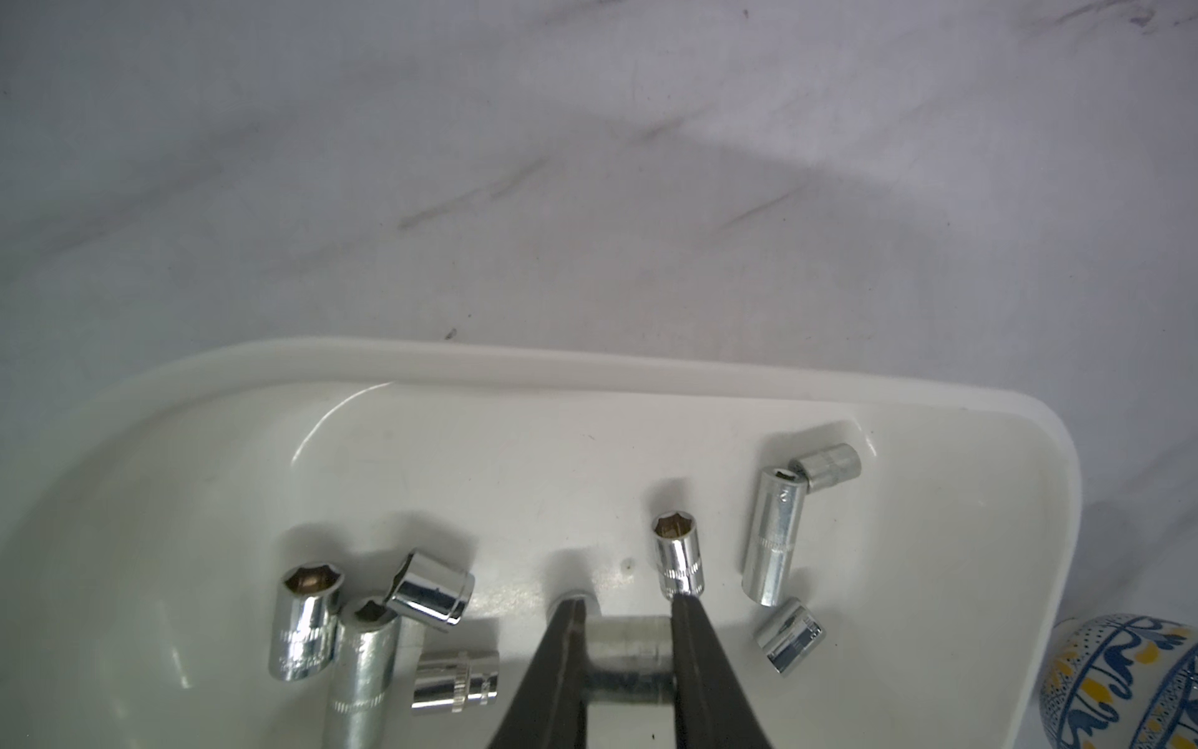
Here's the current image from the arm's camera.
End to end, the short silver socket @ (430, 594) spans about 1 inch.
